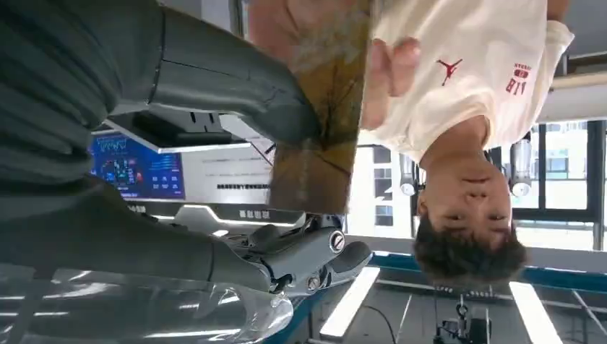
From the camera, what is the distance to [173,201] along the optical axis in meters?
6.302

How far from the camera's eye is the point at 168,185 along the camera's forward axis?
20.521 ft

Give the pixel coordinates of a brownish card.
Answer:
[324,108]

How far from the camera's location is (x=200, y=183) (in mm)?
6100

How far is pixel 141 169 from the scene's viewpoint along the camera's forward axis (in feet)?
20.716

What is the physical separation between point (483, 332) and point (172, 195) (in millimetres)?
5886

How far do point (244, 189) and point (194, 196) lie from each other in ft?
3.724

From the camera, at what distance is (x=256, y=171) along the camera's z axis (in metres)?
5.685

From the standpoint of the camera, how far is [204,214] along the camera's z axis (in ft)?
19.693

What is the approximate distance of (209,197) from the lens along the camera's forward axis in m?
6.094

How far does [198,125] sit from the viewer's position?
3.774ft

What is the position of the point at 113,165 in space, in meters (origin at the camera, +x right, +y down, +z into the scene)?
(-3.916, -0.142, 6.419)

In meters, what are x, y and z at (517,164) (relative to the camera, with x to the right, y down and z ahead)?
(1.044, -0.037, 1.508)
